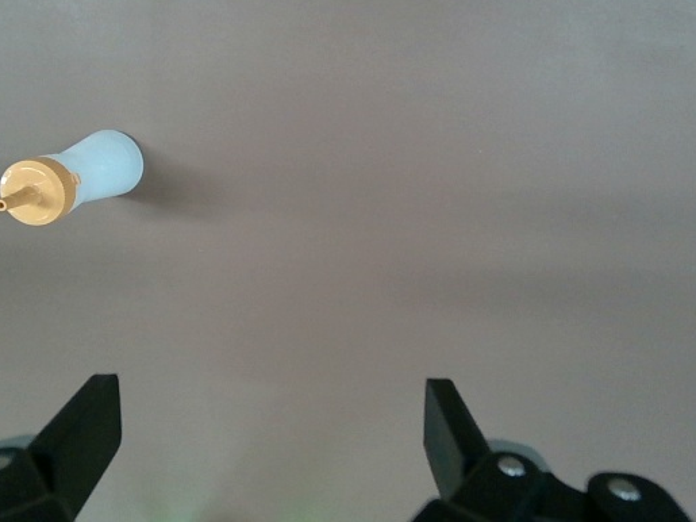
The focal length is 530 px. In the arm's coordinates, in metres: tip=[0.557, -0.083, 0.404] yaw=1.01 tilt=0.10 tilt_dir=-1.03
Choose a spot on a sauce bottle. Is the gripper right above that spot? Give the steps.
Sauce bottle: at (80, 177)
Going straight down, the gripper lands at: (313, 179)
Error right in the image ~ -0.189 m
Error up in the image ~ 0.025 m
Image right, in the arm's axes = (cos(yaw), sin(yaw)) = (cos(1.01), sin(1.01)) = (0.532, 0.847)
Image up, in the arm's axes = (-sin(yaw), cos(yaw)) = (-0.847, 0.532)
Move = error right * image right + error up * image up = -0.189 * (0.532, 0.847) + 0.025 * (-0.847, 0.532) = (-0.122, -0.147) m
Goal = tip + move = (0.557, -0.083) + (-0.122, -0.147) = (0.435, -0.230) m
Length of the move = sqrt((-0.122)**2 + (-0.147)**2) = 0.191 m
Lined up (within 0.02 m)? 0.191 >= 0.02, so no
